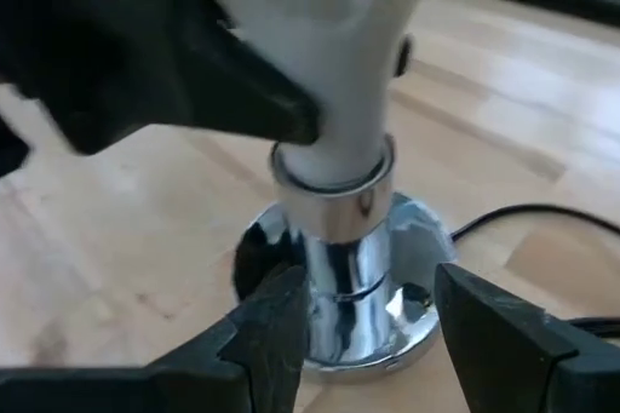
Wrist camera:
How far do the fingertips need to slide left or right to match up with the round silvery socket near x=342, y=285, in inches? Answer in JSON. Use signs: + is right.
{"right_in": -0.4}
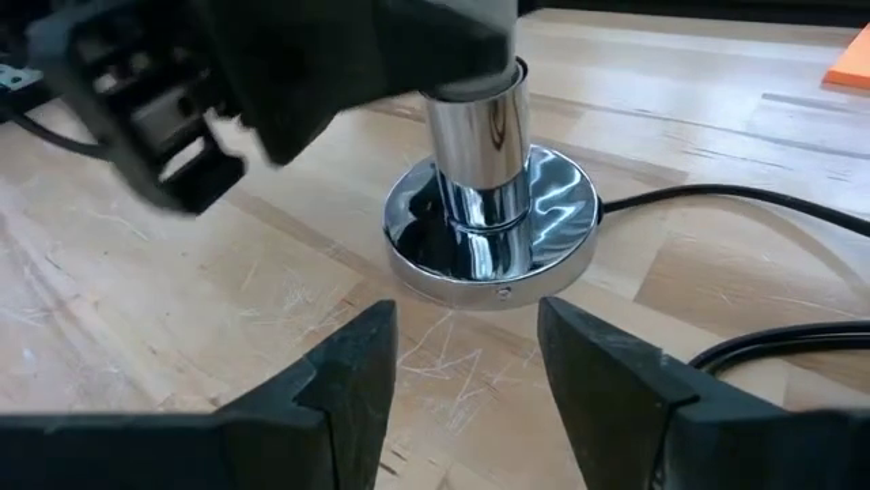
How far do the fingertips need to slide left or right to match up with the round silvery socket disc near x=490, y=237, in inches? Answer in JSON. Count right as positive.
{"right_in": 0.5}
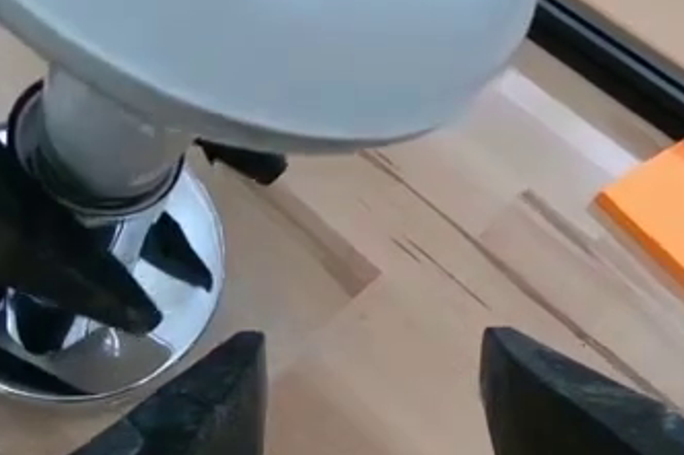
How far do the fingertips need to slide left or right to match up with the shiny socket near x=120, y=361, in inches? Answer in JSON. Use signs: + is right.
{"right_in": -3.0}
